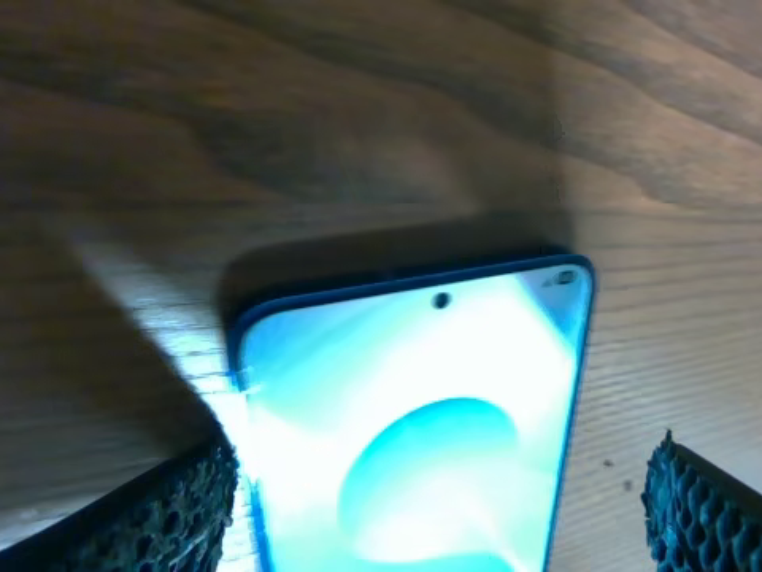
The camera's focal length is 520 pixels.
<question>Approach-axis distance from fingertips to the phone, please. Answer in centimetres. No need to be exact. Number only.</question>
<answer>1</answer>
